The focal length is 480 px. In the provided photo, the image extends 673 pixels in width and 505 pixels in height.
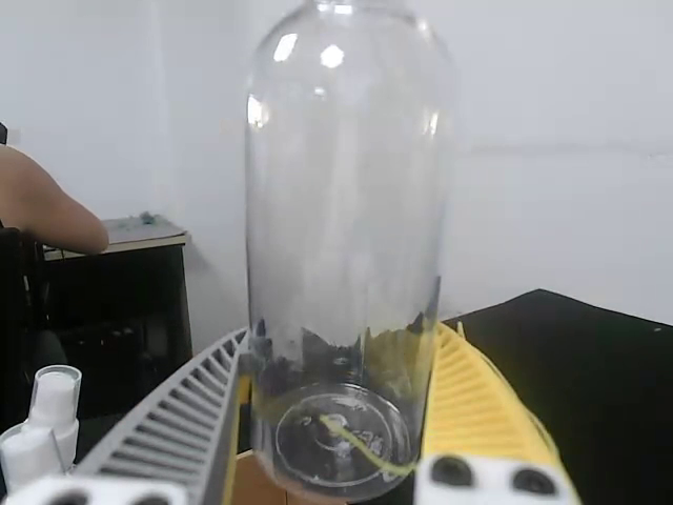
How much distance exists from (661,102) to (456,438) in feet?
2.193

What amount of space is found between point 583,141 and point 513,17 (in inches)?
8.26

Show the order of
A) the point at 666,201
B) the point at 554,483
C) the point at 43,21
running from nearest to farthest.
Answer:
1. the point at 554,483
2. the point at 666,201
3. the point at 43,21

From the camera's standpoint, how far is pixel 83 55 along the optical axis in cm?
147.5

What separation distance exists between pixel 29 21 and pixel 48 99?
23.2 centimetres

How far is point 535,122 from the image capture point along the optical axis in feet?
2.316

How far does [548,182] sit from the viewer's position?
0.709m

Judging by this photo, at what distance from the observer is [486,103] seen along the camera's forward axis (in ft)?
2.458

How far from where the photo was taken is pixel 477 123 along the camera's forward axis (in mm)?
764

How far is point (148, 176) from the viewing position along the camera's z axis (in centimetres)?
155.9

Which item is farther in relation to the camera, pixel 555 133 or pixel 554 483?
pixel 555 133

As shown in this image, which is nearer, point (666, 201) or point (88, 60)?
point (666, 201)

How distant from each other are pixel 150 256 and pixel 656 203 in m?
1.238

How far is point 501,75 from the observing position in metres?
0.728

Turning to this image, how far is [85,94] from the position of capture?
4.892 ft

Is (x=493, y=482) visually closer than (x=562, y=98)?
Yes

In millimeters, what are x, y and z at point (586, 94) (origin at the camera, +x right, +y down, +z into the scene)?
(361, -207, 655)

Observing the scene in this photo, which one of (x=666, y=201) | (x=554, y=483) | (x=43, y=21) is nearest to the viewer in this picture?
(x=554, y=483)

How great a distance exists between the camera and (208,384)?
126mm

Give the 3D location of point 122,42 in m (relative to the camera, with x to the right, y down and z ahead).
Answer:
(-0.620, -0.628, 1.482)

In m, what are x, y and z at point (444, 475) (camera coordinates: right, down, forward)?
(0.024, 0.045, 0.094)

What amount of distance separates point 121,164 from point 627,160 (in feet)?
4.581

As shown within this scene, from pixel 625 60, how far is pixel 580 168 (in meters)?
0.146
